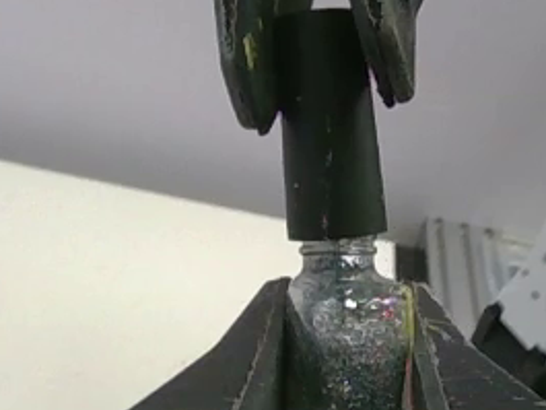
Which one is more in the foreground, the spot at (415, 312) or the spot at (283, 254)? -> spot at (415, 312)
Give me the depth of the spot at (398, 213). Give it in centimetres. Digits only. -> 90.9
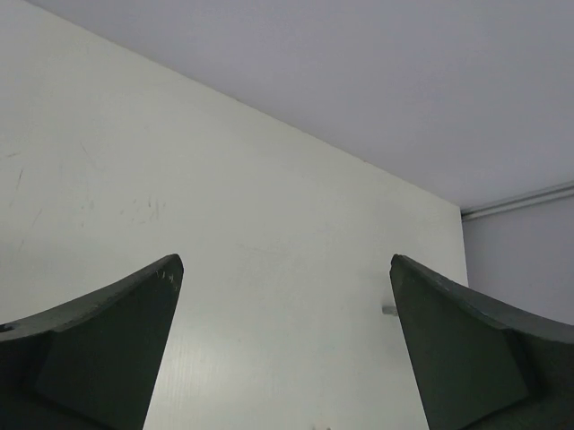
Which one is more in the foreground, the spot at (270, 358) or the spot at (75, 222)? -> spot at (75, 222)
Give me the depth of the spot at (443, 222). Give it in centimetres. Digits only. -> 92.6
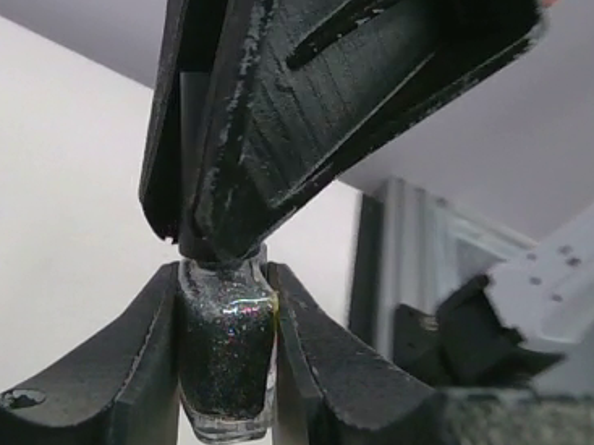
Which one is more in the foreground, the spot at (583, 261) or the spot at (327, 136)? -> spot at (327, 136)
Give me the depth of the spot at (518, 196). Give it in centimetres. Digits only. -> 81.6
